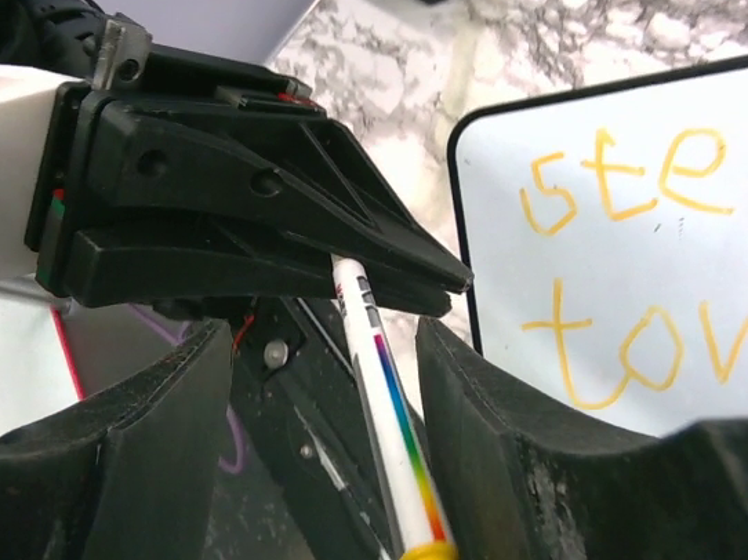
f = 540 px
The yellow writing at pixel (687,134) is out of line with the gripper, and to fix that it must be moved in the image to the left.
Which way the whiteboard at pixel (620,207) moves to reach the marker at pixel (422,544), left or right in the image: left.
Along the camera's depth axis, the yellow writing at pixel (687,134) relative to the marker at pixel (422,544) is farther.
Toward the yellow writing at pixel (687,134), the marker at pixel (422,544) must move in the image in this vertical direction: up.
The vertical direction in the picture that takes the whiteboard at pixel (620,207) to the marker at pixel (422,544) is down.
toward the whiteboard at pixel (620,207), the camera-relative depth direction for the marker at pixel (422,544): farther
